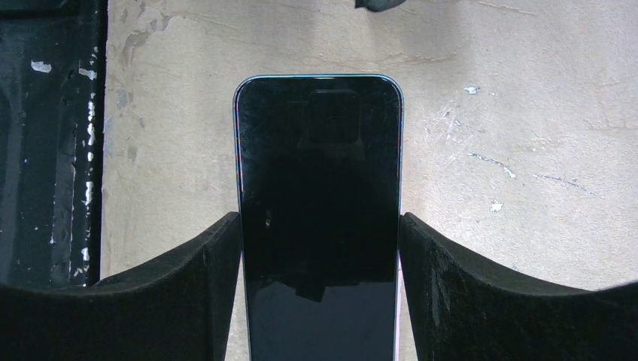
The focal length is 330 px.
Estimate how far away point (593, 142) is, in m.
0.189
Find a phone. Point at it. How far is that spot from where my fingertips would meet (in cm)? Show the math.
Where the fingertips would meet: pixel (321, 219), depth ≈ 15.0 cm
Phone: pixel (320, 122), depth ≈ 13.5 cm
Forward = object depth − fingertip depth = 13.5 − 15.0 = -1.5 cm
Right of the fingertips ≈ 0.0 cm
Down from the fingertips ≈ -4.1 cm
Total distance = √(forward² + right² + down²) = √((-1.5)² + 0.0² + (-4.1)²) = 4.4 cm
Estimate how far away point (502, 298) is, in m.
0.063
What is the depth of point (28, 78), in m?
0.199
